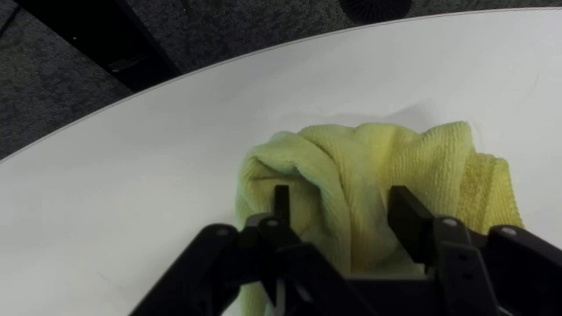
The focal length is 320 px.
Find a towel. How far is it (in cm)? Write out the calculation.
Position in the image: (340, 163)
Edge pixels: (235, 205), (512, 191)
Size in pixels = √((512 - 235)² + (205 - 191)²) = 277 px
True size ≈ 14.2 cm
Depth = focal length · true size / size in pixels = 320 · 14.2 / 277 = 16.4 cm
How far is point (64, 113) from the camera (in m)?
0.974
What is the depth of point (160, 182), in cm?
19.7
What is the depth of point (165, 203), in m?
0.195
